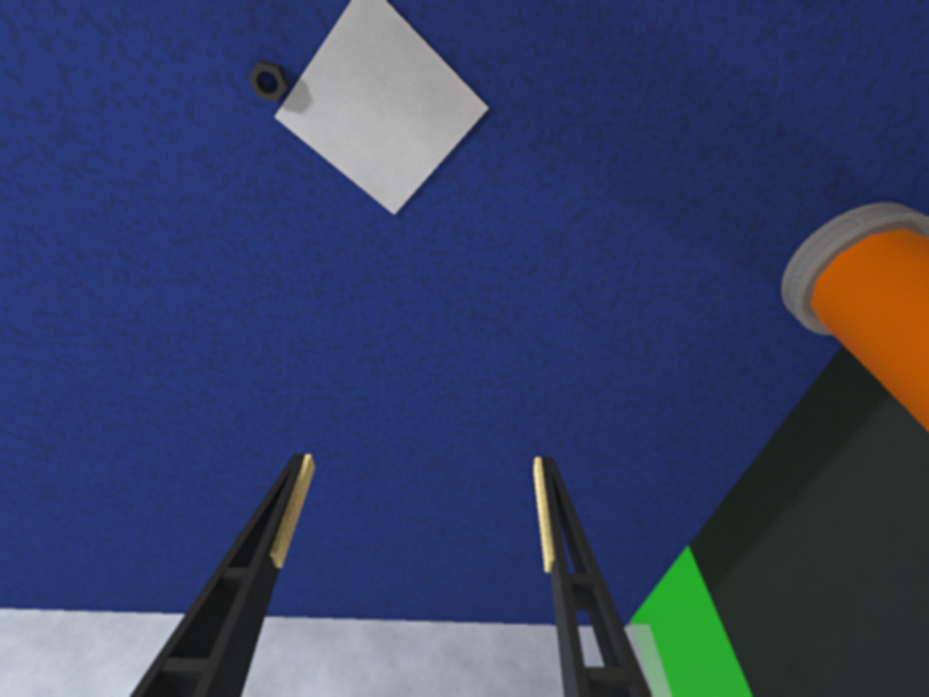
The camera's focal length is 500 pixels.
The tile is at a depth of 10.3 in.
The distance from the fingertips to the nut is 9.3 in.
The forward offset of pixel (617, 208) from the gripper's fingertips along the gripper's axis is 9.1 in.
